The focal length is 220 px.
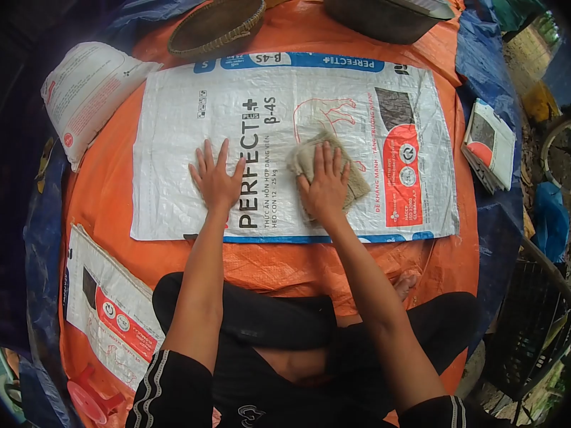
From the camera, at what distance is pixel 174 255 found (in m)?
0.470

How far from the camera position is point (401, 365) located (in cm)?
20.8

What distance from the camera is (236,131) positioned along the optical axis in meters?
0.494

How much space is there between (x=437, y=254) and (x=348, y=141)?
1.208 feet

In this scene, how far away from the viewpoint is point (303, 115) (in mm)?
476

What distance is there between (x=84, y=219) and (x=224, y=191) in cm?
52.0

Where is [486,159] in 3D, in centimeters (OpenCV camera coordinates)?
(59.0, -15.8, 42.2)

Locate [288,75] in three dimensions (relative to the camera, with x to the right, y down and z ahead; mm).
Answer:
(9, -359, 489)

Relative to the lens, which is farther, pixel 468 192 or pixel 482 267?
pixel 468 192

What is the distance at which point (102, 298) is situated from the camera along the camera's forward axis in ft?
1.411

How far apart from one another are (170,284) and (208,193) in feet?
0.701

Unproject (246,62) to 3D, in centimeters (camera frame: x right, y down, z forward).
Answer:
(-10.3, -40.4, 47.5)

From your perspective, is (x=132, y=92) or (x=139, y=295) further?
(x=132, y=92)

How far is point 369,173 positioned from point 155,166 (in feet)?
1.737

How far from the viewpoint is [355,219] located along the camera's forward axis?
484 mm

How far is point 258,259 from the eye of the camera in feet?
1.545

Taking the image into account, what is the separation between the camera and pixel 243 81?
1.625 ft

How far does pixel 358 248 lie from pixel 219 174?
1.068 ft

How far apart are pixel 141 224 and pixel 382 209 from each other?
1.943 feet

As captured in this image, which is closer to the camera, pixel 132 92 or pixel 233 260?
pixel 233 260

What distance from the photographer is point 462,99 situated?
1.636ft
